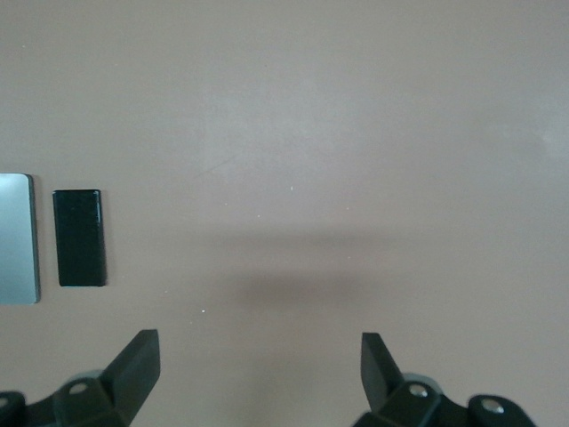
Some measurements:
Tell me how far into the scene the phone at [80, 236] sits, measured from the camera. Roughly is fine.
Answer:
55 centimeters
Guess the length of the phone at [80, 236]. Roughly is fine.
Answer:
16 centimeters
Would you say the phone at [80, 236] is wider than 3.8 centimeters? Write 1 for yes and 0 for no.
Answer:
1
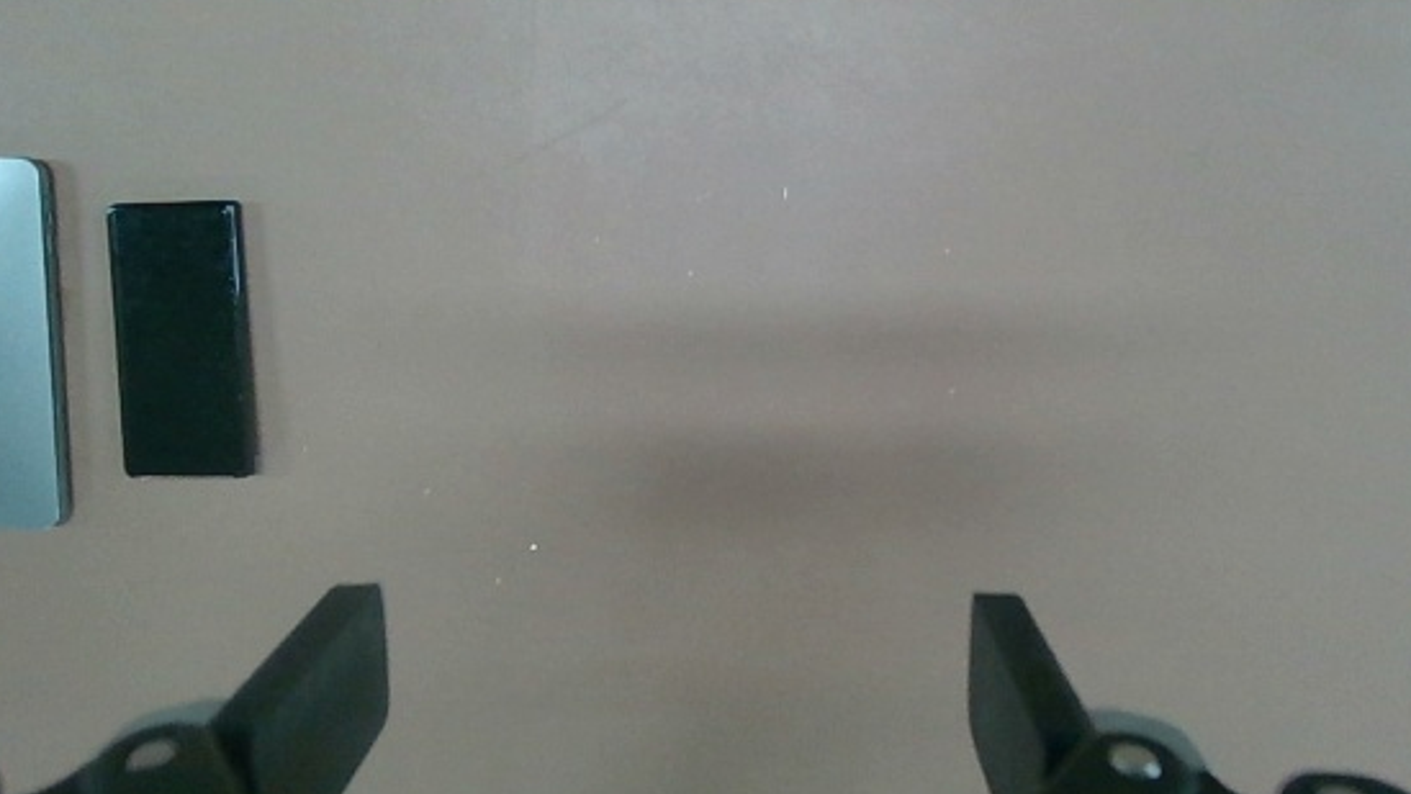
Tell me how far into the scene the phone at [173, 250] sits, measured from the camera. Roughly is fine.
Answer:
55 centimeters
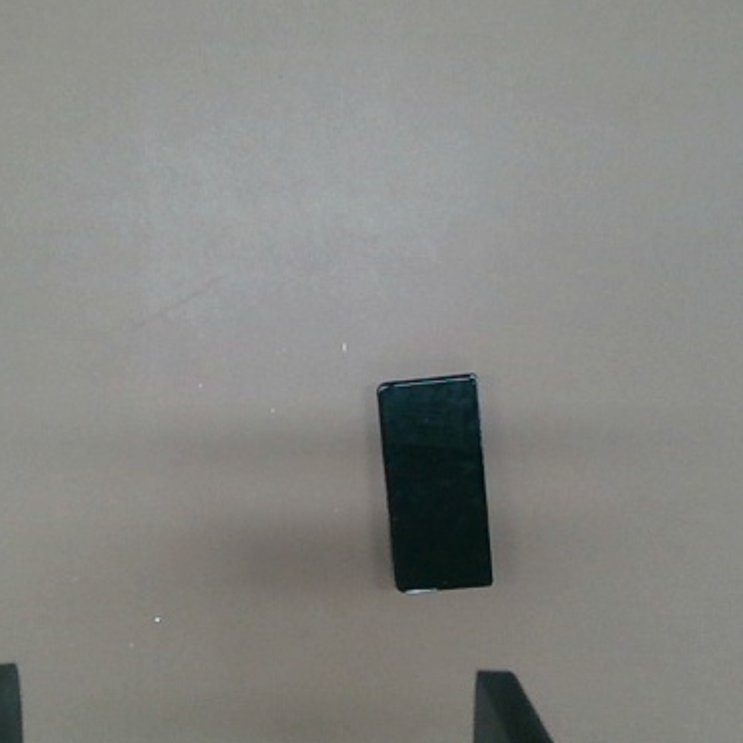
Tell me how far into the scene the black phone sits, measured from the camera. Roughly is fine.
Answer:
55 centimeters
